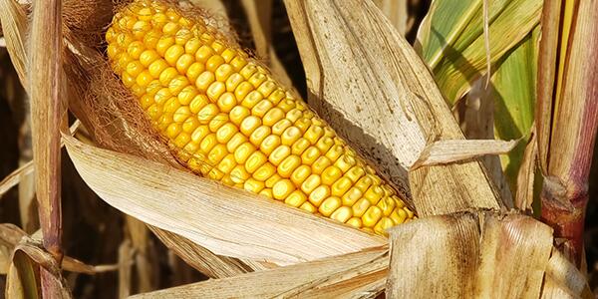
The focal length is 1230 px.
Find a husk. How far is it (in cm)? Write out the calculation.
Pixel: (212, 210)
Edge pixels: (75, 165), (383, 243)
Span in the image = √((383 − 75)² + (243 − 165)²) = 318 px
Actual span ≈ 16.5 cm
Distance from the camera = focal length × actual span ÷ span in the image = 1230 × 16.5 ÷ 318 = 63.8 cm
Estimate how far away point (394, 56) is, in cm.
67.7
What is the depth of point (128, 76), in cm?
66.4
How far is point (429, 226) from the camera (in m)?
0.588
